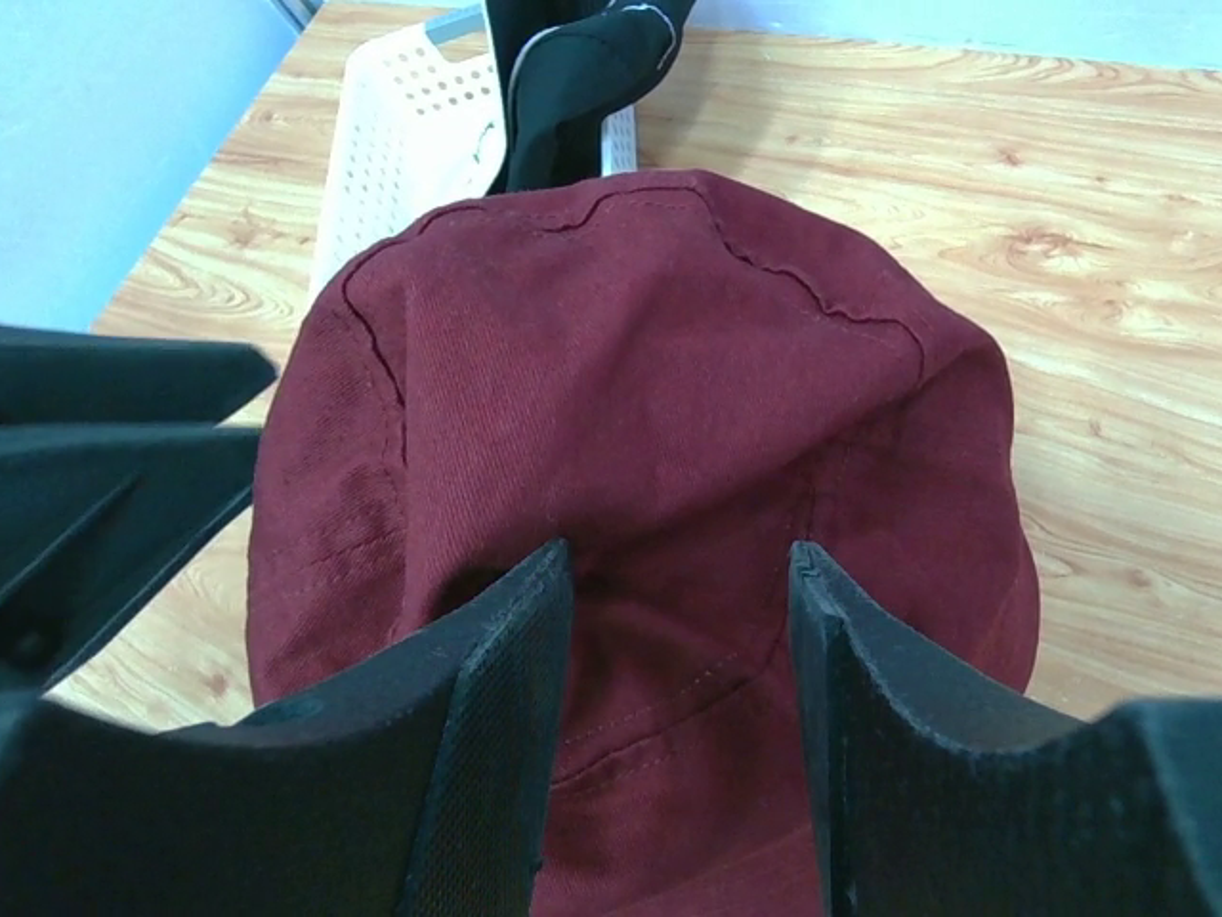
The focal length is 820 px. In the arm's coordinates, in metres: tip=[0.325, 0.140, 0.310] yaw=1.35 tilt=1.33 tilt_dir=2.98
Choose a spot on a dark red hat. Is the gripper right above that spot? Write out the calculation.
Dark red hat: at (631, 363)
Going straight down, the gripper lands at: (688, 567)
Offset right in the image ~ -0.004 m
Offset up in the image ~ 0.030 m
Image right, in the arm's axes = (cos(yaw), sin(yaw)) = (cos(1.35), sin(1.35)) = (0.219, 0.976)
Image up, in the arm's axes = (-sin(yaw), cos(yaw)) = (-0.976, 0.219)
Move = offset right * image right + offset up * image up = -0.004 * (0.219, 0.976) + 0.030 * (-0.976, 0.219) = (-0.030, 0.003) m
Target = tip + move = (0.325, 0.140) + (-0.030, 0.003) = (0.295, 0.143) m
Distance to move = sqrt((-0.030)**2 + 0.003**2) = 0.030 m
Lined up (within 0.02 m)? 0.030 >= 0.02, so no
